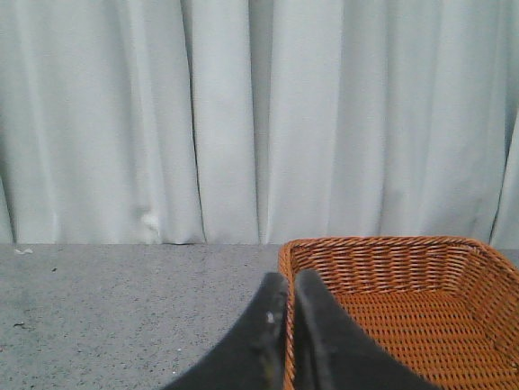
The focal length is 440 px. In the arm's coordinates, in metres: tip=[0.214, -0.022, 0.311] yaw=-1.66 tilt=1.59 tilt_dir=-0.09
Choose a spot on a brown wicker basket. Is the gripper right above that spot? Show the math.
Brown wicker basket: pixel (469, 270)
Where the gripper would land: below the picture
Gap right in the picture ≈ 0.223 m
Gap up in the picture ≈ 0.351 m
Picture right, in the arm's axes = (cos(yaw), sin(yaw)) = (cos(-1.66), sin(-1.66)) = (-0.089, -0.996)
Picture up, in the arm's axes = (-sin(yaw), cos(yaw)) = (0.996, -0.089)
Move = gap right × picture right + gap up × picture up = 0.223 × (-0.089, -0.996) + 0.351 × (0.996, -0.089) = (0.330, -0.253) m
New position = tip + move = (0.214, -0.022) + (0.330, -0.253) = (0.544, -0.275) m
Length of the move = √(0.330² + (-0.253)²) = 0.416 m
Lined up (within 0.02 m)? 0.416 ≥ 0.02, so no
